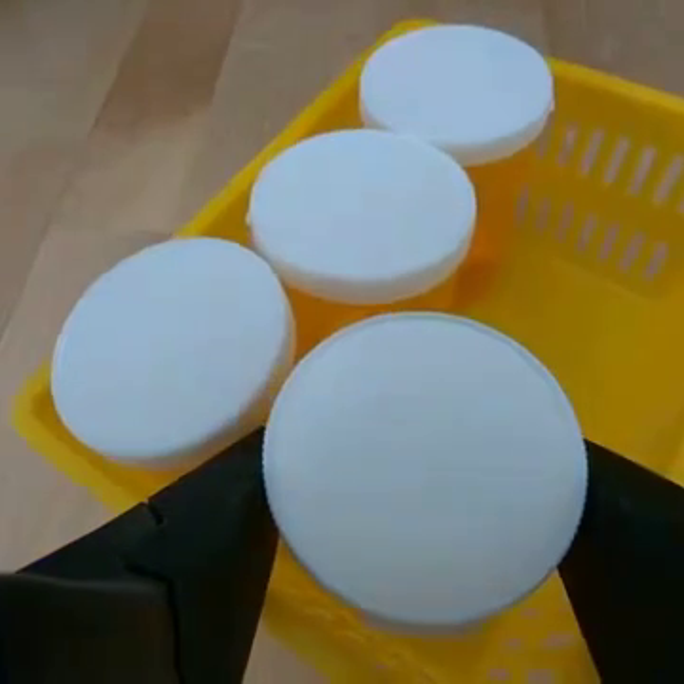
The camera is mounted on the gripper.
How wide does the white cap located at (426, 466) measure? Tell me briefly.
About 4.2cm.
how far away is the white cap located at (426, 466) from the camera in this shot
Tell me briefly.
Looks like 8.1cm.
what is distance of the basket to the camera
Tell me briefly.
It's roughly 16.3cm from the lens.
